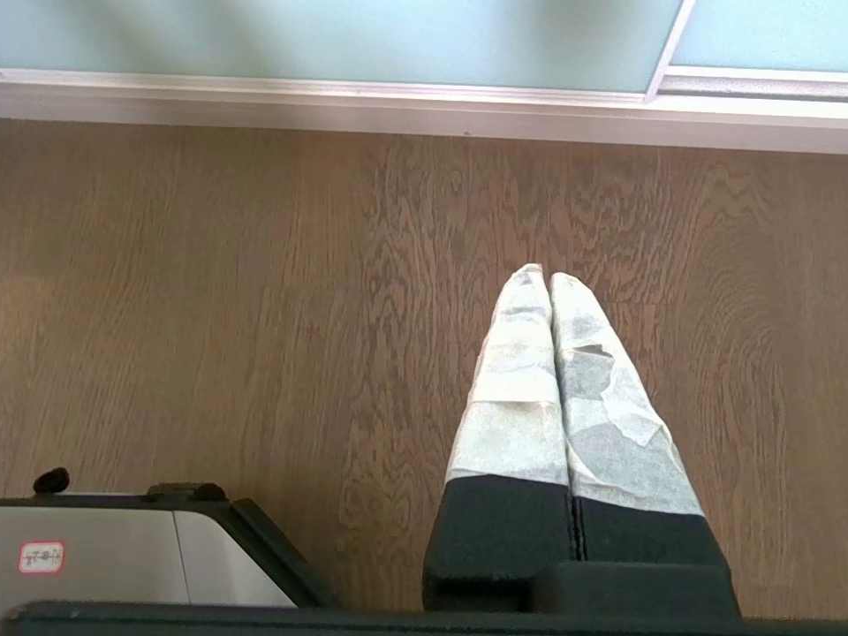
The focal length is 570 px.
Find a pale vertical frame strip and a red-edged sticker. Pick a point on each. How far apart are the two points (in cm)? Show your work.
Pale vertical frame strip: at (671, 38), depth ~ 58.8 cm
Red-edged sticker: at (43, 553), depth ~ 41.1 cm
Gap in the image plane ~ 69.2 cm
Depth gap = 58.8 - 41.1 = 17.7 cm
Distance = sqrt(gap in the image plane**2 + depth gap**2) = sqrt(69.2**2 + 17.7**2) = 71.4 cm
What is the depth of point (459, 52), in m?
0.64
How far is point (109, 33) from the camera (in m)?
0.63
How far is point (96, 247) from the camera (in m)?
0.74
